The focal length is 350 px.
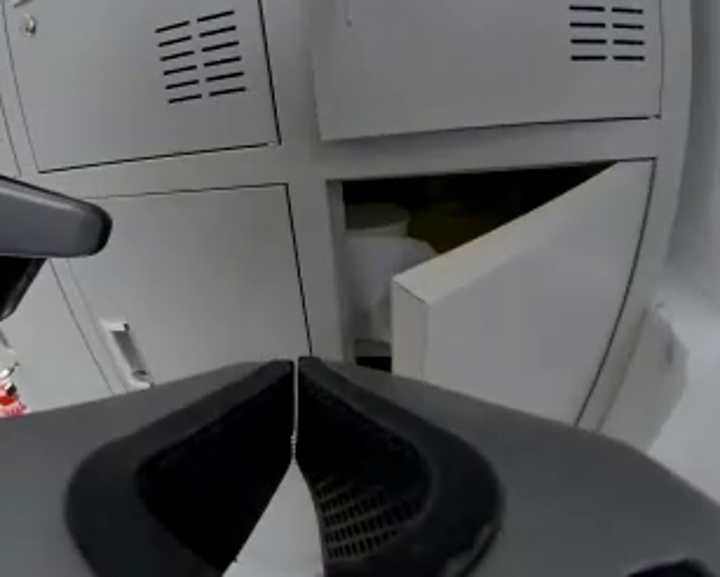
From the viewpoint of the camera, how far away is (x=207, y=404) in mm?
81

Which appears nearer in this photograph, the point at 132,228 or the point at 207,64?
the point at 207,64

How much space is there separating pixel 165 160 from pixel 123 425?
0.244 meters

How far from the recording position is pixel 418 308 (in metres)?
0.130

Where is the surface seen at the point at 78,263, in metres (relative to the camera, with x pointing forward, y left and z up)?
(0.309, 0.295, 0.010)

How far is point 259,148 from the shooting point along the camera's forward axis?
0.235 meters

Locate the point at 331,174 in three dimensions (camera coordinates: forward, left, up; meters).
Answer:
(0.245, 0.019, 0.081)

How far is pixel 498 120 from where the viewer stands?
21.1 cm

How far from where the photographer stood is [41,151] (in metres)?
0.238

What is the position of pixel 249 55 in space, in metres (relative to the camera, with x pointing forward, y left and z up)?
(0.196, 0.072, 0.156)

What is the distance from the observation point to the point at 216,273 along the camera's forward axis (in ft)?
0.986

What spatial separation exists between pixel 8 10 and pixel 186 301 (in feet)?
1.107

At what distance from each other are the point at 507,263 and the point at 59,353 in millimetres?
545

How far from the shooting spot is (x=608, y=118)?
0.215m

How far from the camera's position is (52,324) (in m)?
0.371

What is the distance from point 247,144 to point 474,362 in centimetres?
20.3

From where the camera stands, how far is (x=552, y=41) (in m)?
0.182

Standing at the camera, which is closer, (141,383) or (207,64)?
(207,64)

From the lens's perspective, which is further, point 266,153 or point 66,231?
point 266,153

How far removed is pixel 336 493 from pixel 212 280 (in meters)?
0.245

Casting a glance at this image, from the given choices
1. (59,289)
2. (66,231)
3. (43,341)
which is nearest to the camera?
(66,231)

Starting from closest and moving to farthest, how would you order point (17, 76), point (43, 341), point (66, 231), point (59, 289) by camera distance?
point (66, 231) < point (17, 76) < point (59, 289) < point (43, 341)

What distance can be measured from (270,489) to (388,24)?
0.233 meters
